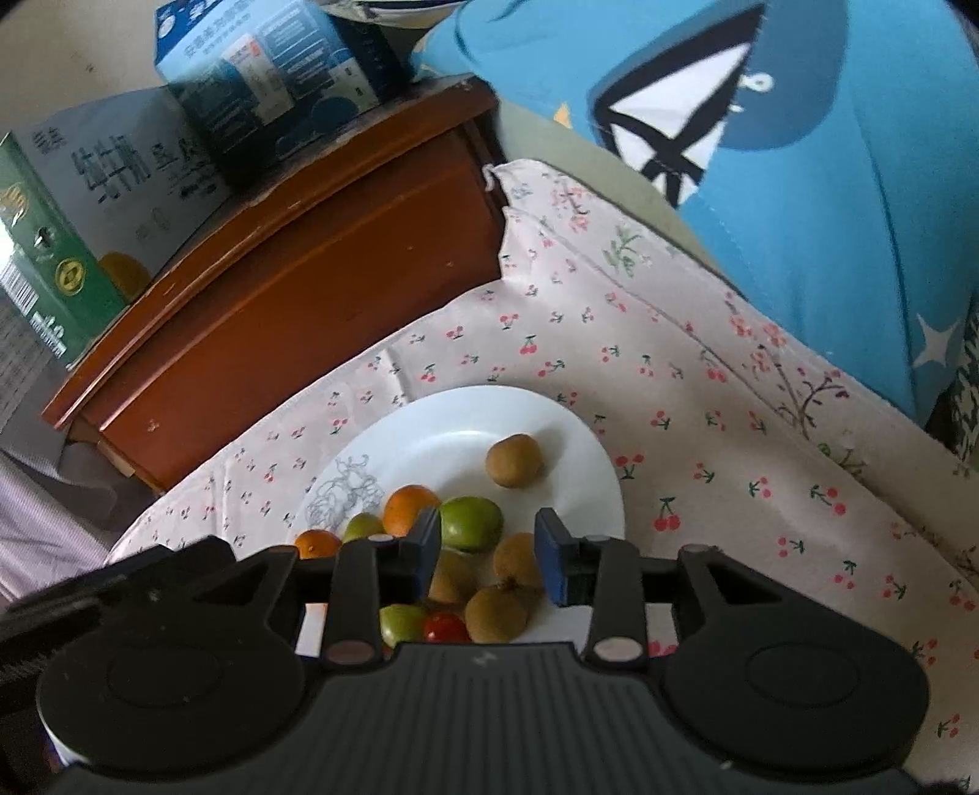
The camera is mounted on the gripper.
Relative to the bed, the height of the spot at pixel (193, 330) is four inches.
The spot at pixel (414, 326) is zero inches above the bed.
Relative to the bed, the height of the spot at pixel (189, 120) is eleven inches.
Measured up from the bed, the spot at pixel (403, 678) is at six inches.
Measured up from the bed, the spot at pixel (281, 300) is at three inches.
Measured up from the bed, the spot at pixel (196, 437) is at one inch.
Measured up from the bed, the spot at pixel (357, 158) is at six inches.
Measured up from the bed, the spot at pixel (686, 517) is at zero inches.
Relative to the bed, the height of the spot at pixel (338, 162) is six inches.
